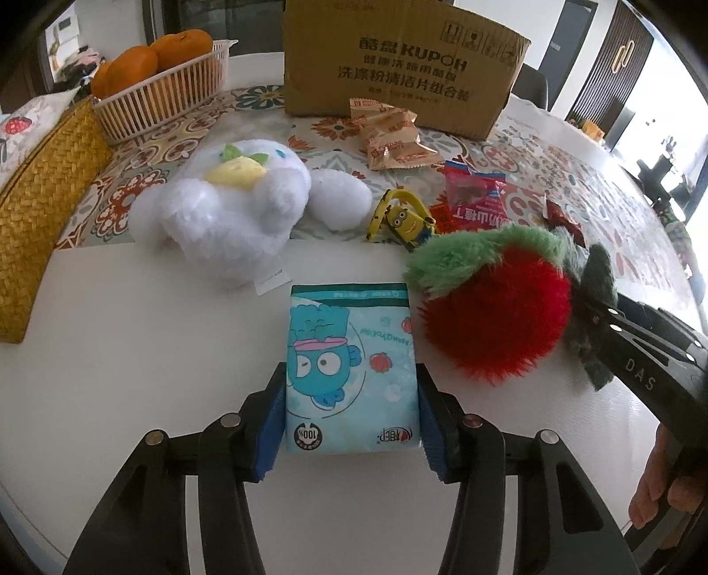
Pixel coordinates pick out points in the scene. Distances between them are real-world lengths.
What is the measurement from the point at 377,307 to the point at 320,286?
26 millimetres

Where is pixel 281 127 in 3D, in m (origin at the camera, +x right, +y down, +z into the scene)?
(-0.068, -0.170, 0.221)

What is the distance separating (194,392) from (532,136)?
54.1cm

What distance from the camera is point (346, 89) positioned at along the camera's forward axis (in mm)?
202

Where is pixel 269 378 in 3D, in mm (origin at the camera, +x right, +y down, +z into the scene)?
(-39, 37, 122)

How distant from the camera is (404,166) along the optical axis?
19.4 cm

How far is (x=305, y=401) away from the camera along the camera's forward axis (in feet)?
0.308

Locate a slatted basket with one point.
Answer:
(164, 97)

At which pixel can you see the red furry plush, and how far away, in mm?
(496, 310), 93 mm

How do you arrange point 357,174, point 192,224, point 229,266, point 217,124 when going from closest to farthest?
1. point 192,224
2. point 229,266
3. point 357,174
4. point 217,124

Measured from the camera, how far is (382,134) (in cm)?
18.9

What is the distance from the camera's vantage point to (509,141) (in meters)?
0.278

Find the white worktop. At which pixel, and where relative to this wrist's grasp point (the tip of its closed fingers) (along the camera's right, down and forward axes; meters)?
(133, 354), offset (-0.123, -0.004, -0.015)

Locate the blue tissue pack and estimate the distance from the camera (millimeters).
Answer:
(350,372), 99 millimeters

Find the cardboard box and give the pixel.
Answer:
(398,67)

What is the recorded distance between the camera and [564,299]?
8.9cm

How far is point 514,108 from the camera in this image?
38.6 cm

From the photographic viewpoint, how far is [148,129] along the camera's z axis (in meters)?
0.213

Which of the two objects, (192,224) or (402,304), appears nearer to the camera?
(192,224)

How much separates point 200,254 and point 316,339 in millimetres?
59

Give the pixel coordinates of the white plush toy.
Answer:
(230, 208)

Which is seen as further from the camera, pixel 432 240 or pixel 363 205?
pixel 363 205

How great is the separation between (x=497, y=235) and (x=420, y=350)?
0.226 feet
